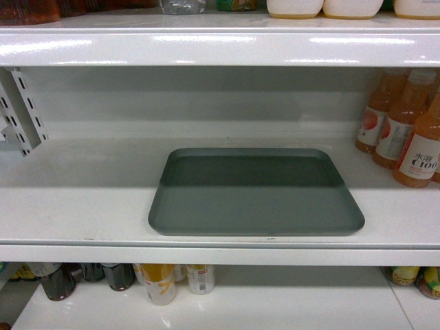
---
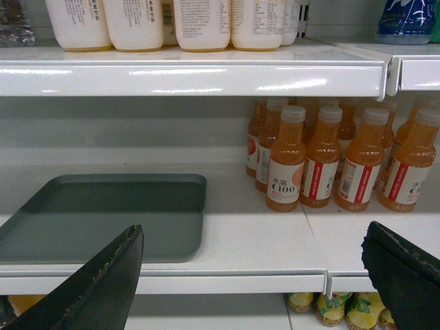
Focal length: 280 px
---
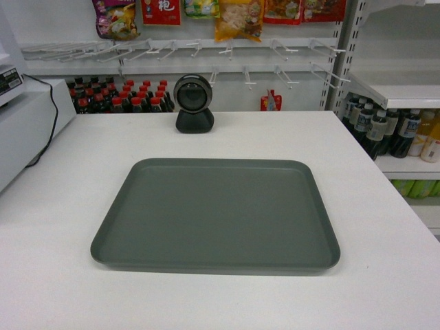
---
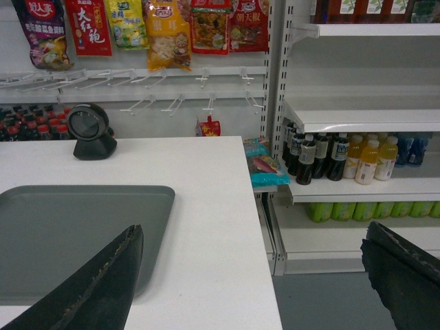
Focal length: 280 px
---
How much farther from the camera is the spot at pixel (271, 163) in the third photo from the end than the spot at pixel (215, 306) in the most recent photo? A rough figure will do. 6 inches
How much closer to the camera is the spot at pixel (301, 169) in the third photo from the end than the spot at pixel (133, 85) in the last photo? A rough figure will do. 26 inches
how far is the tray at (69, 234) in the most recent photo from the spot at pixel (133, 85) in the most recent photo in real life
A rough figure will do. about 33 inches
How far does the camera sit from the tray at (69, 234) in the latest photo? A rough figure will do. about 18 inches
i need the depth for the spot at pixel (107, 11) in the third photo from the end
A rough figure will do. about 12 inches
